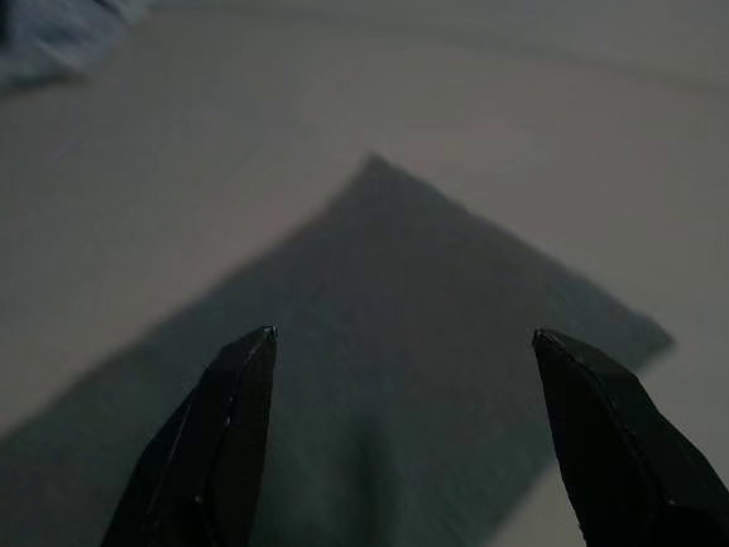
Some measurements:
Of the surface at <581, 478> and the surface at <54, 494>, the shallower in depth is the surface at <581, 478>.
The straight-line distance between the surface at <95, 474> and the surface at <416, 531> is 0.156 m.
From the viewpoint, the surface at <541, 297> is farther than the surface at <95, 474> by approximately 0.057 m.
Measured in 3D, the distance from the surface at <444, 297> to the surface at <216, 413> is 0.232 m.
